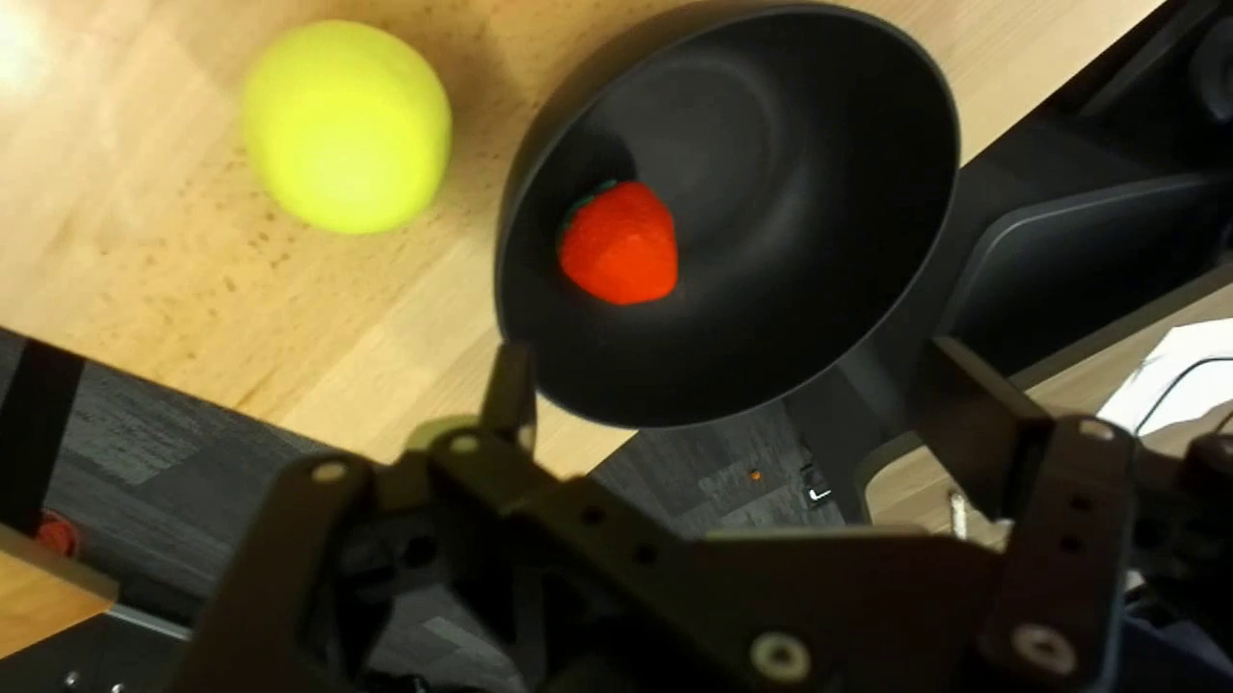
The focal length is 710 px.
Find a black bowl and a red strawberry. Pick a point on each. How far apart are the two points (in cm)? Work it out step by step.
Black bowl: at (772, 268), depth ≈ 32.2 cm
Red strawberry: at (625, 244), depth ≈ 25.4 cm
Gap in the image plane ≈ 6.7 cm
Depth gap = 32.2 − 25.4 = 6.8 cm
Total distance = √(gap in the image plane² + depth gap²) = √(6.7² + 6.8²) = 9.5 cm
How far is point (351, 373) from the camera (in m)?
0.310
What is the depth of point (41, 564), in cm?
54.4
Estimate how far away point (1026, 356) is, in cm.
133.6
